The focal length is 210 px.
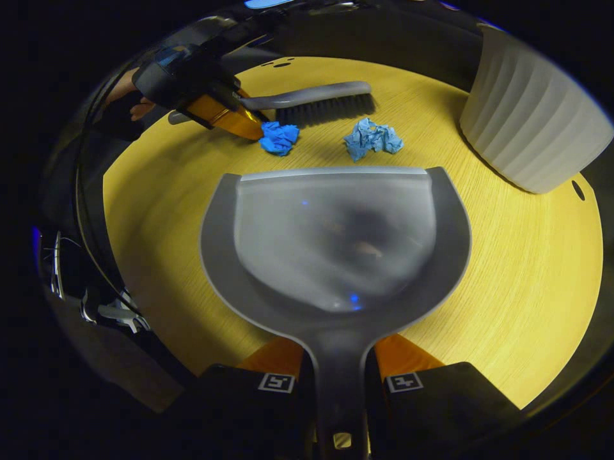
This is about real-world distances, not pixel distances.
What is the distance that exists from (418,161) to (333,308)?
207mm

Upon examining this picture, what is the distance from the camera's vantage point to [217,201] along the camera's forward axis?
16.8 centimetres

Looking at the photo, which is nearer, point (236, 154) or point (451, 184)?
point (451, 184)

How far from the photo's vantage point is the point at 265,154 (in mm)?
248

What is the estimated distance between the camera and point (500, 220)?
15.8 cm

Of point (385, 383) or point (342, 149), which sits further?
point (342, 149)

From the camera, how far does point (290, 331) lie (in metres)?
0.115

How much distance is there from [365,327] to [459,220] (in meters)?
0.116

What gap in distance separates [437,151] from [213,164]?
306 millimetres

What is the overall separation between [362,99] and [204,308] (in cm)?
37.2

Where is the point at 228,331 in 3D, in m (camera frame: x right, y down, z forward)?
(-0.083, 0.113, 0.171)

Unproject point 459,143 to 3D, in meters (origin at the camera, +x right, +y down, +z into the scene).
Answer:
(0.213, -0.147, 0.209)

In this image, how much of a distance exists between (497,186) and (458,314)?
7.68 inches

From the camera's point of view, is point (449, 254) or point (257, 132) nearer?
point (449, 254)

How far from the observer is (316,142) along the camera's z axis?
240 millimetres

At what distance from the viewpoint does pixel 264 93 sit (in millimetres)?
323

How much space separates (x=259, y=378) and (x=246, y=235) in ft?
0.444

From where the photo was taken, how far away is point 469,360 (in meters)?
0.110

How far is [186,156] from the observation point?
0.938 ft

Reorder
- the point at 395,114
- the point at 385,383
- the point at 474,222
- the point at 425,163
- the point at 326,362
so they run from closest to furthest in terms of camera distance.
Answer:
the point at 385,383 → the point at 326,362 → the point at 474,222 → the point at 425,163 → the point at 395,114

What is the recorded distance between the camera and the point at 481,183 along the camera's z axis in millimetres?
181

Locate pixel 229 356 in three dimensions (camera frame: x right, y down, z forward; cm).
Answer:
(-8.5, 14.3, 16.0)

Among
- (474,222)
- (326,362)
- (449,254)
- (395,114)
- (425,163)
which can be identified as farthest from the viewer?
(395,114)
